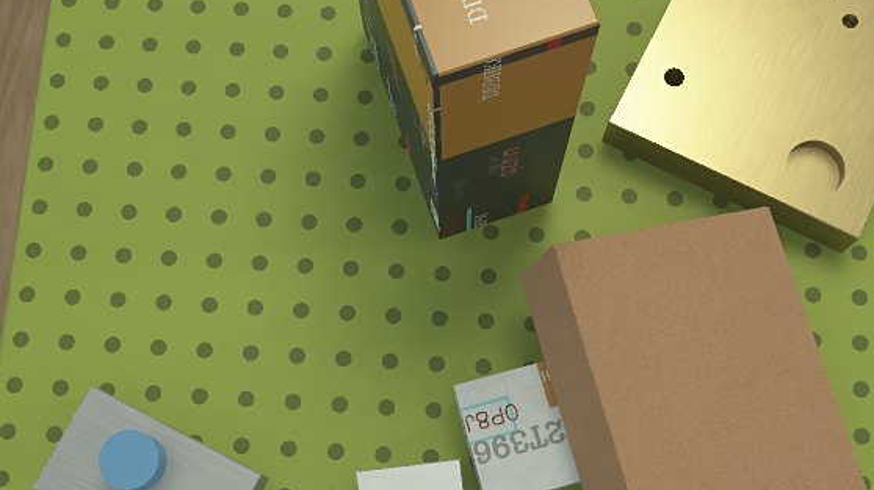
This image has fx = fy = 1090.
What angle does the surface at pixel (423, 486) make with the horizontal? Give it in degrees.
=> Around 0 deg
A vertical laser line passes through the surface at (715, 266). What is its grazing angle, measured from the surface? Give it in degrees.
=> Around 73 deg
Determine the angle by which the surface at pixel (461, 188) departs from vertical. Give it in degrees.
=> Around 0 deg
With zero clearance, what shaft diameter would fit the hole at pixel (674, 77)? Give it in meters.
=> Around 0.01 m
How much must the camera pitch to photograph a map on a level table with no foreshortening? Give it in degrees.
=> Around 17 deg
